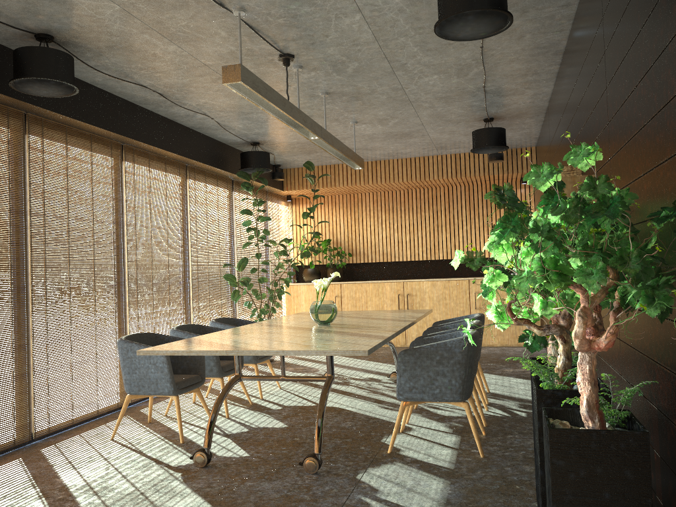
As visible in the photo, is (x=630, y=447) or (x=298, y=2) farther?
(x=298, y=2)

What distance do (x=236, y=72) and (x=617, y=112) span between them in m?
2.57

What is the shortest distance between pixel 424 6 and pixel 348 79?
1740mm

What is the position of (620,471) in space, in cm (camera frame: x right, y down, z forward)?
(97, 75, 202)

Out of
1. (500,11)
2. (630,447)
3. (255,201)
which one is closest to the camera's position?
(630,447)

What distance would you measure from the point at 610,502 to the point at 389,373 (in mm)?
6322

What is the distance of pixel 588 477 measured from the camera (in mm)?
2044

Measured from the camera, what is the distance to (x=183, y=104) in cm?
685

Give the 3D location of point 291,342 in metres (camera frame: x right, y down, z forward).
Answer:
(-0.37, 0.70, 4.64)

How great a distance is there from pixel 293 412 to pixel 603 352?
327 cm

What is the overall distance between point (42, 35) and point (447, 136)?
19.4 ft

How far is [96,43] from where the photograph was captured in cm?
500

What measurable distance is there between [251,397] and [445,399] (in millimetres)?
3118

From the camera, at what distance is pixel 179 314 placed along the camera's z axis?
26.0 feet

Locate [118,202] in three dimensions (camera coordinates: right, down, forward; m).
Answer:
(-2.54, -0.59, 6.76)

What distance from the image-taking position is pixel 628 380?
3.36m

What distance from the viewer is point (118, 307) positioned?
667 centimetres

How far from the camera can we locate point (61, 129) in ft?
19.4

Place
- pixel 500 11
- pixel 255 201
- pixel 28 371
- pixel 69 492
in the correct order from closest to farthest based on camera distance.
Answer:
pixel 500 11 < pixel 69 492 < pixel 28 371 < pixel 255 201

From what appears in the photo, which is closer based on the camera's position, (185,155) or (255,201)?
(185,155)

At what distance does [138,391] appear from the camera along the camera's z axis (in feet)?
17.6

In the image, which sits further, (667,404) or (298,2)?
(298,2)

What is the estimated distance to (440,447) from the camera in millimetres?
4794
